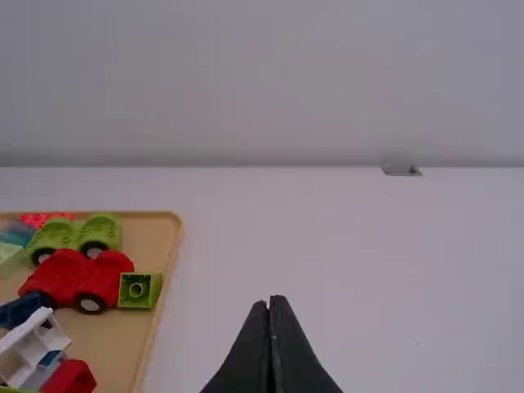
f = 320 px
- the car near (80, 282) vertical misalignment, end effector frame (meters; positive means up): -0.131
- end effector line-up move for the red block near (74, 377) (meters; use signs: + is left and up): 0.140, -0.141
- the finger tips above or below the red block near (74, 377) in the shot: above
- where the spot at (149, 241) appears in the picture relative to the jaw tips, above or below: above
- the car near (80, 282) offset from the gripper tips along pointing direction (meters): 0.166
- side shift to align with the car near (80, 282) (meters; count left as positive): 0.180
